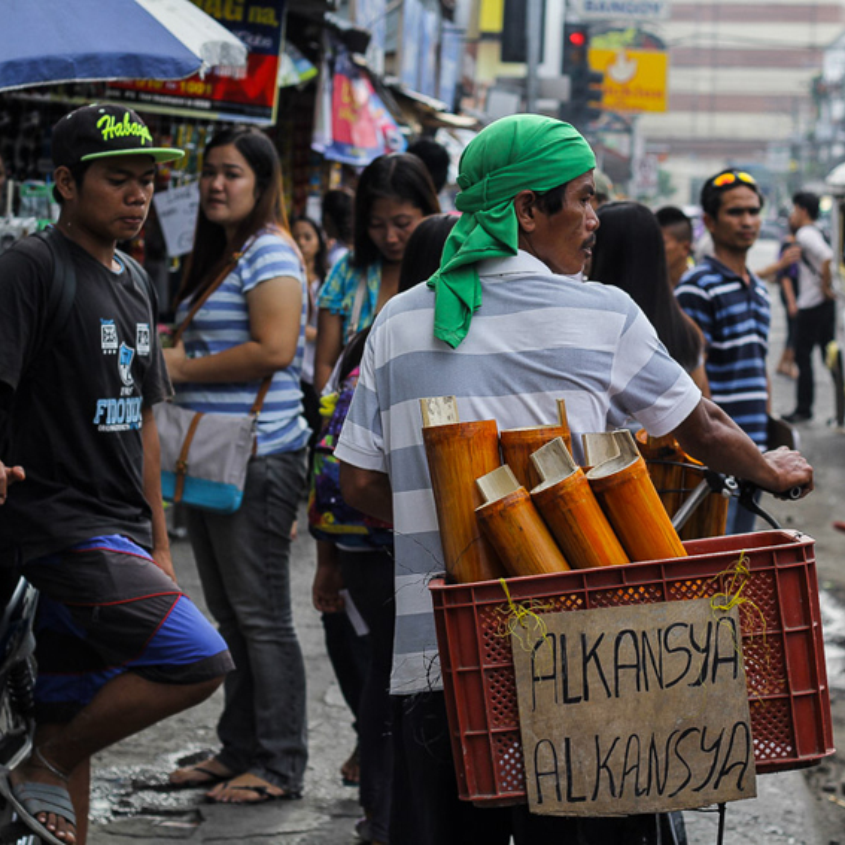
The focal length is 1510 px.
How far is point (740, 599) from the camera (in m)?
2.416
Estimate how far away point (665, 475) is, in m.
3.326
